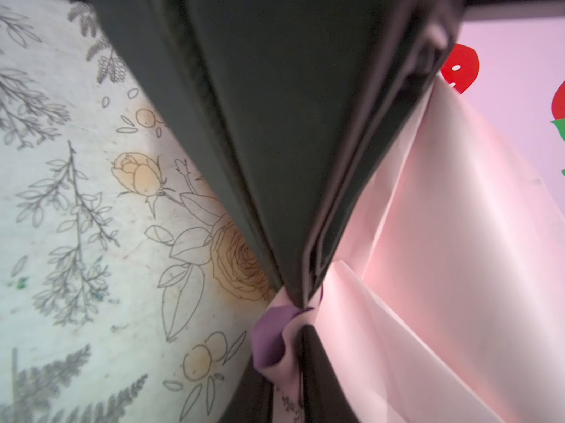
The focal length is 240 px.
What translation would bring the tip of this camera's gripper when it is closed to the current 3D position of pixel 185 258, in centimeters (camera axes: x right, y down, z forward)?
(-4.0, -3.0, 0.2)

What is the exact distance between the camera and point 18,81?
0.281 ft

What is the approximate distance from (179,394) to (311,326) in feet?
0.164

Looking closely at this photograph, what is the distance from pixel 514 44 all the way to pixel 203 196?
62.6 cm

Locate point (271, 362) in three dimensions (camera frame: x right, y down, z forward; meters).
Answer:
(-0.003, 0.045, 0.077)

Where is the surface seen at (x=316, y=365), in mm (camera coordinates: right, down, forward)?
(10, 43, 73)

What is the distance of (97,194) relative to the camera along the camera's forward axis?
8.8 cm

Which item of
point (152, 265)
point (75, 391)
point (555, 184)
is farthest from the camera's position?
point (555, 184)

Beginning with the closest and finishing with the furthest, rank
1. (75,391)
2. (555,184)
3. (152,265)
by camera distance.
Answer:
(75,391) → (152,265) → (555,184)

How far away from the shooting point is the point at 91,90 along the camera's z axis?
9.8cm

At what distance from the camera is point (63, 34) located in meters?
0.098

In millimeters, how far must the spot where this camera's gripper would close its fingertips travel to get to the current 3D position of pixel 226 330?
24

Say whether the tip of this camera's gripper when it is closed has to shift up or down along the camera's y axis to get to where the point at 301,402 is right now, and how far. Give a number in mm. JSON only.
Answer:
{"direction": "down", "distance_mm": 18}

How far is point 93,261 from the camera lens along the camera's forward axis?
0.269 ft

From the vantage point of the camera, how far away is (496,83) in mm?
444

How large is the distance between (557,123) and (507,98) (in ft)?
0.284

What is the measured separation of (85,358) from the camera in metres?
0.074

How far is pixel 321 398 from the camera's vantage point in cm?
6.2

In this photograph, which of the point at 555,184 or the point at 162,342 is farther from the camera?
the point at 555,184

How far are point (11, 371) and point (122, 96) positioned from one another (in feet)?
0.311

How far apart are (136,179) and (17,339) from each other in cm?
5.5

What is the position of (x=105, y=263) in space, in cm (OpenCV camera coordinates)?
(-6.1, 1.7, 8.4)

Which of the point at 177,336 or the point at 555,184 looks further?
the point at 555,184

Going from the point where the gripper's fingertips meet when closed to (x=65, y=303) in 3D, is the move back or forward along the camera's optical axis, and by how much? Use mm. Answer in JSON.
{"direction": "back", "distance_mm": 20}

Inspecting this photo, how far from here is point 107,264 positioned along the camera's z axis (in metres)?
0.084
